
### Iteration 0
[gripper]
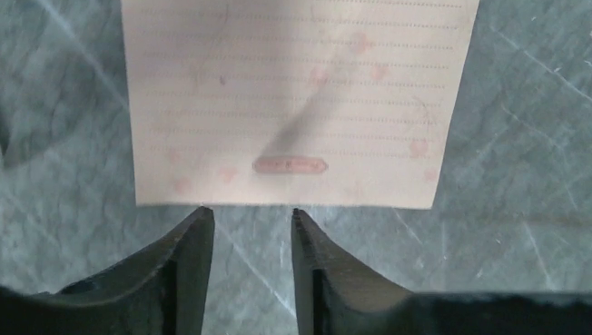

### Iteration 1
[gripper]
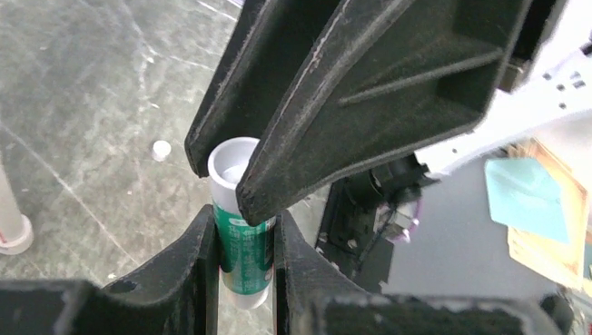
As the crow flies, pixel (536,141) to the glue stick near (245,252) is 38.5 inches.
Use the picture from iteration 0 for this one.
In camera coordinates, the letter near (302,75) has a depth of 6.6 inches.
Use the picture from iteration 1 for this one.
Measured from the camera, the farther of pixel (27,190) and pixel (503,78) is pixel (27,190).
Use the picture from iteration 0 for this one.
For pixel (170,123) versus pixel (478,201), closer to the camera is pixel (170,123).
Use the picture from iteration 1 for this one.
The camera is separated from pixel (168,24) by 22.9 inches.
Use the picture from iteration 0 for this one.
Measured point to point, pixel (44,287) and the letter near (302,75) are 6.8 inches apart.
